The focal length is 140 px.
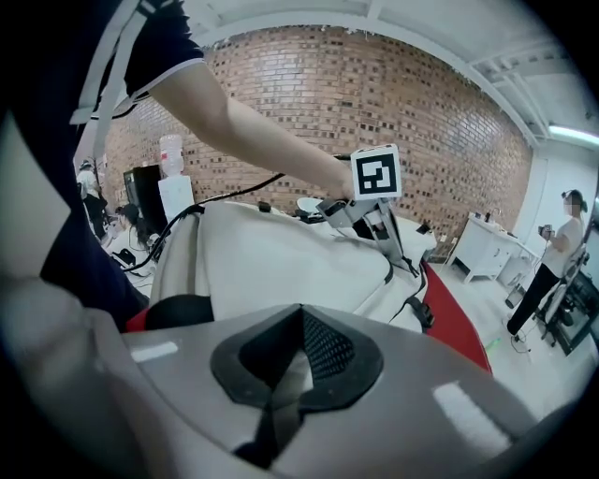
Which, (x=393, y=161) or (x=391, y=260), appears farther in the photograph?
(x=391, y=260)

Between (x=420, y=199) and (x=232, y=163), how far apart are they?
78.52 inches

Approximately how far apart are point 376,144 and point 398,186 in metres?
1.290

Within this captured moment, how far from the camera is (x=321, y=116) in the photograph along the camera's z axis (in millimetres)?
1000

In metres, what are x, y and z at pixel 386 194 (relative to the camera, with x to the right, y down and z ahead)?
(0.104, -0.052, 0.160)

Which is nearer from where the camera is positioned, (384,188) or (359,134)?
(384,188)

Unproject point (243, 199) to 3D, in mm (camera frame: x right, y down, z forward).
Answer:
(-638, -384, 1435)

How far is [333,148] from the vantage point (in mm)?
1121

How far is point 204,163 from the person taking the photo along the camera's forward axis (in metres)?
1.271

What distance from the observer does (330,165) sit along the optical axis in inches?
8.06

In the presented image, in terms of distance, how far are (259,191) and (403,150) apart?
1459 millimetres

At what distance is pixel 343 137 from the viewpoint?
1065 mm

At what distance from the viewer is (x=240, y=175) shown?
1.315 metres

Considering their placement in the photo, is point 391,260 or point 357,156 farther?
point 391,260

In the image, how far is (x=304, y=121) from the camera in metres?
1.032

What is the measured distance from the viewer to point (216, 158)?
1243 millimetres

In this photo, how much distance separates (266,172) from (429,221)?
73.78 inches

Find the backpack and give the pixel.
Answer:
(271, 263)
